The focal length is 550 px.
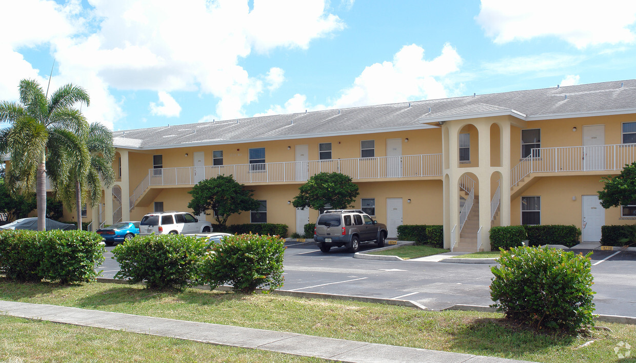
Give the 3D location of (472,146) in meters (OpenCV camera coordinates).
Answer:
(7.06, -1.59, 25.16)

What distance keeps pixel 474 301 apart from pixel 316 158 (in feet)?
63.9

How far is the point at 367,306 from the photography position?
9742mm

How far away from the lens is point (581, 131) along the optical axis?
75.8ft

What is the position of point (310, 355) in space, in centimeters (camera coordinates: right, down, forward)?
(-10, 215, 685)

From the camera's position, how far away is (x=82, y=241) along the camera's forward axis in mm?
13070

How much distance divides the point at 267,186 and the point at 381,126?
7.88 m

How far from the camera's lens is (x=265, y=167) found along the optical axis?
30.4 metres

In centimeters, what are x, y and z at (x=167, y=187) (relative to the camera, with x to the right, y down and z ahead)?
(-886, 33, 3244)

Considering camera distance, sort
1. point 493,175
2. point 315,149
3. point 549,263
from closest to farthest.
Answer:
point 549,263, point 493,175, point 315,149

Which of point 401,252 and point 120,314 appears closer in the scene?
point 120,314

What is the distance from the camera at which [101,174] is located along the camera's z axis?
30.8 meters

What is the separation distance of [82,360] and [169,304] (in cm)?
368

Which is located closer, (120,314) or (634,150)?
(120,314)

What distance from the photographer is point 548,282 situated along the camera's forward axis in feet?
24.3

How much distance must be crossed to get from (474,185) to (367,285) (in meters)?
13.5

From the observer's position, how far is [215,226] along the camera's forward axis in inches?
1222

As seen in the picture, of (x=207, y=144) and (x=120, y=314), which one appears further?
(x=207, y=144)

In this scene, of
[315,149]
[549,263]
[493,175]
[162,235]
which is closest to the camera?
[549,263]

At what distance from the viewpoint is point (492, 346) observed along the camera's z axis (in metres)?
7.00

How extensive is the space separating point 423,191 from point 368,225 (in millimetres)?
4308

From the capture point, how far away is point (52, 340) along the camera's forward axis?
7836 millimetres

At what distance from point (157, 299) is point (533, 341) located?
7161 millimetres
